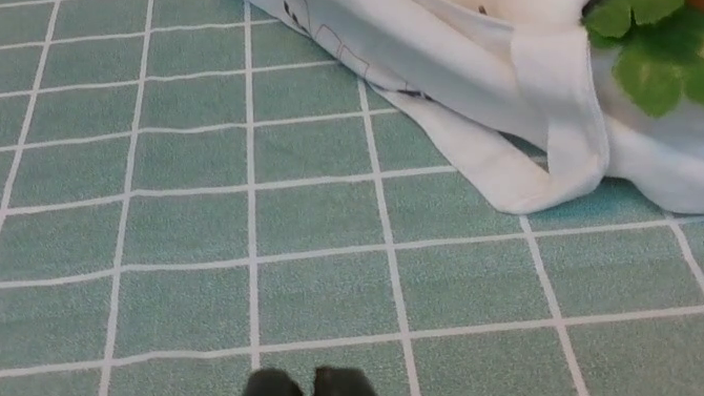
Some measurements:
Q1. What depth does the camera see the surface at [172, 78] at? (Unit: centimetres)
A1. Roughly 41.4 centimetres.

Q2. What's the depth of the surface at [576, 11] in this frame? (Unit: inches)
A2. Roughly 12.8 inches.

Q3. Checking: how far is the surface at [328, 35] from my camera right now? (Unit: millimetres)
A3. Roughly 395 millimetres.

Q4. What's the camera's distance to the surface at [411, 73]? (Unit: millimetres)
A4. Roughly 368 millimetres.

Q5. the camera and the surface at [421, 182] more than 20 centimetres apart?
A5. Yes.

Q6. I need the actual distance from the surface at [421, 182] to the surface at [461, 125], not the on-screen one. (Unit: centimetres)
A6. Roughly 3.3 centimetres.

